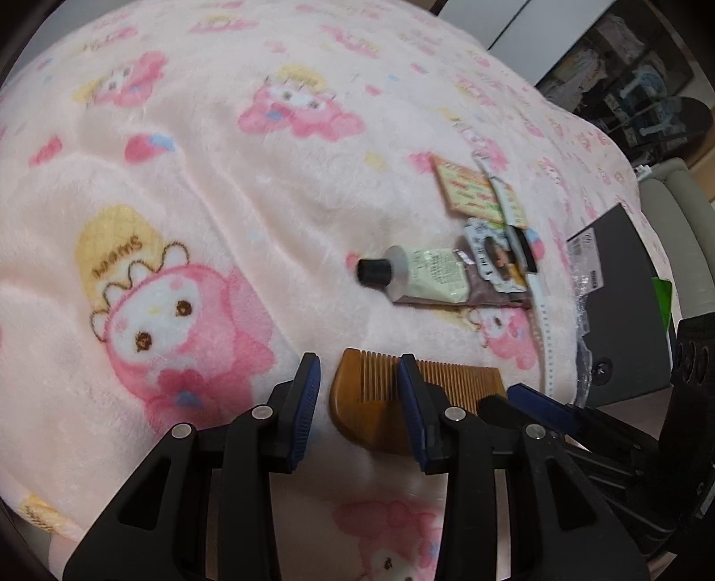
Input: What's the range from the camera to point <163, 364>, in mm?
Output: About 78 mm.
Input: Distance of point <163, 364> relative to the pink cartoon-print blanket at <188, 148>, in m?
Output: Estimated: 0.116 m.
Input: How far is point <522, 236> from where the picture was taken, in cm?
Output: Approximately 19.7 cm.
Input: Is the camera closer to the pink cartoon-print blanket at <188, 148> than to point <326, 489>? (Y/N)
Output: N
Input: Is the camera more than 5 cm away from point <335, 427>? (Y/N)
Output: Y
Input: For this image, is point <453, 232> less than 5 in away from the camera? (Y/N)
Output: N
